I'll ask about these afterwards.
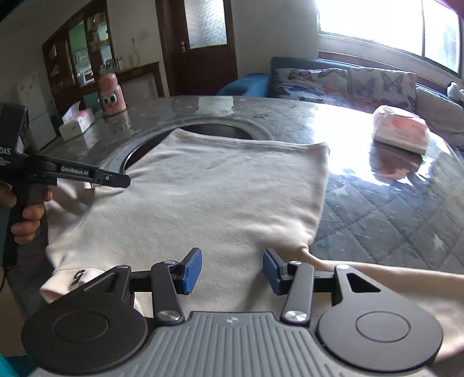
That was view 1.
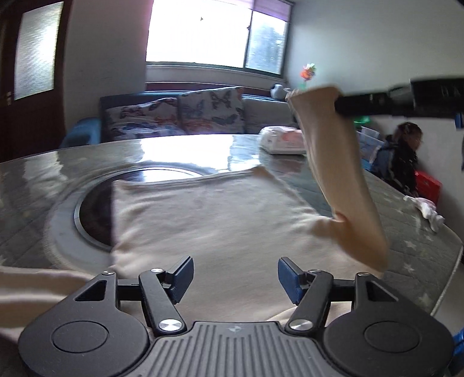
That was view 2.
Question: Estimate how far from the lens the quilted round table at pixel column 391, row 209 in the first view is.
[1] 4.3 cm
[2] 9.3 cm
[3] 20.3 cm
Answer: 3

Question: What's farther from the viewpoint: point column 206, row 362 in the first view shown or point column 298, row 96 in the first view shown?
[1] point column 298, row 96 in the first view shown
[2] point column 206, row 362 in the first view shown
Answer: 1

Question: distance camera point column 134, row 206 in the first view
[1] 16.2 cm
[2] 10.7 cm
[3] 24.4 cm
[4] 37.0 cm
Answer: 3

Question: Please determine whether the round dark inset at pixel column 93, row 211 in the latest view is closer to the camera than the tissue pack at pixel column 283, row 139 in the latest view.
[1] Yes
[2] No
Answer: 1

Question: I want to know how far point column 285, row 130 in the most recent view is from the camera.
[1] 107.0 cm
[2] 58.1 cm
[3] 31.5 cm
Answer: 2

